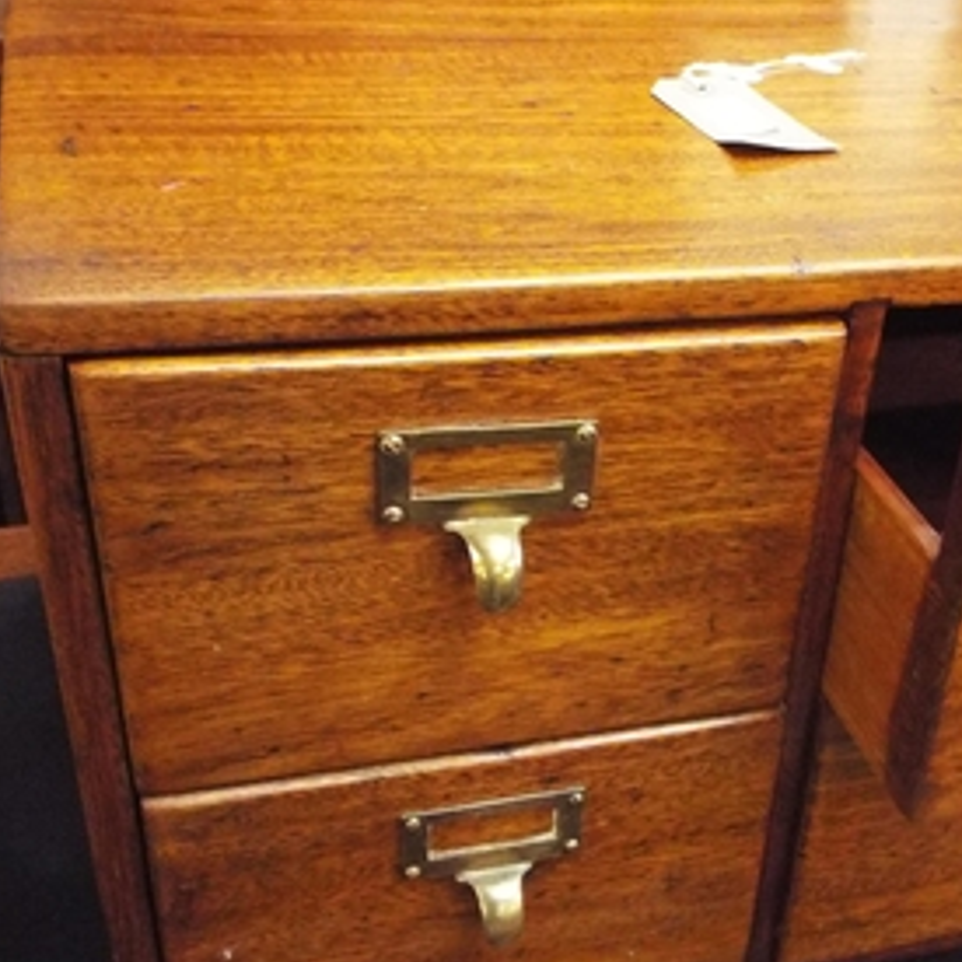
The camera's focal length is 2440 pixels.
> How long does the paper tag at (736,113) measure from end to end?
6.0 centimetres
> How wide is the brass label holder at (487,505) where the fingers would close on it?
6.1 centimetres
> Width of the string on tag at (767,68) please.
0.5 centimetres
